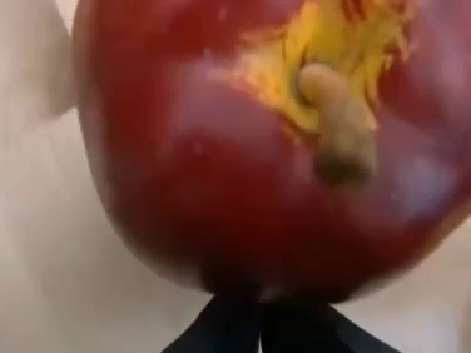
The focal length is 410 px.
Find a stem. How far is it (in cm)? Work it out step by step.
Location: (345, 162)
Endpoints: (326, 65), (351, 182)
Span in the image = √((351 − 326)² + (182 − 65)²) = 120 px
Real span ≈ 1.5 cm
Distance = focal length × real span ÷ span in the image = 410 × 1.5 ÷ 120 = 5.1 cm
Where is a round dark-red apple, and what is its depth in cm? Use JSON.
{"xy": [310, 105], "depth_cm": 4.9}
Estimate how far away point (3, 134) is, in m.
0.13
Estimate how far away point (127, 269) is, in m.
0.14
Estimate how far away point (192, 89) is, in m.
0.05
